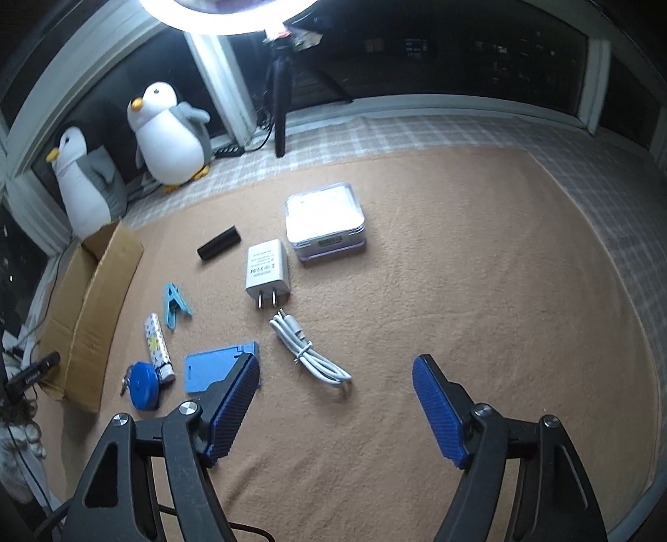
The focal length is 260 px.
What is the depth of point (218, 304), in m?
0.23
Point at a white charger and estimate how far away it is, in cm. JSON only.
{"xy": [267, 270], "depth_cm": 21.5}
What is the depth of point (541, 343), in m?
0.16
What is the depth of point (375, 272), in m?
0.22
